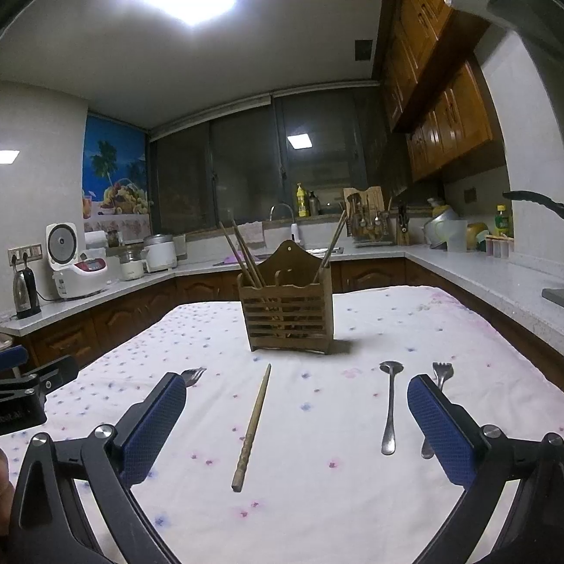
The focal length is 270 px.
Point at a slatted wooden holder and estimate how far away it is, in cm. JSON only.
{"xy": [290, 314], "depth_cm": 43.2}
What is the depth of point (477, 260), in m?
0.863
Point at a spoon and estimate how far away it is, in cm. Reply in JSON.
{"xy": [391, 367], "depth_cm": 35.0}
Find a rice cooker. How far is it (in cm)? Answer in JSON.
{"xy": [158, 253], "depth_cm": 179.2}
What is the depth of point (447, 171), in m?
1.303
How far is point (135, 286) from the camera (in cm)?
127.5
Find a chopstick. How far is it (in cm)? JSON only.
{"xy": [240, 474], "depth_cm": 19.8}
